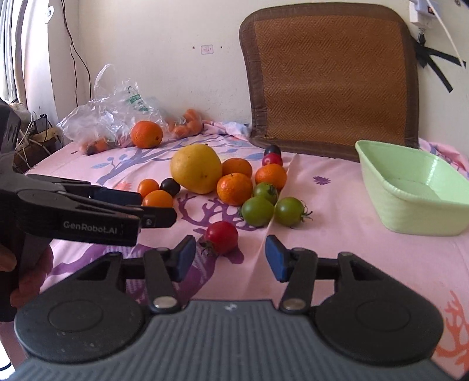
distance from the green basket at pixel (x=410, y=202) to the woven mat at pixel (x=329, y=76): 0.334 metres
width of the red tomato at pixel (x=222, y=236): 0.030 metres
nearer the camera, the woven mat at pixel (x=329, y=76) or the green basket at pixel (x=410, y=202): the green basket
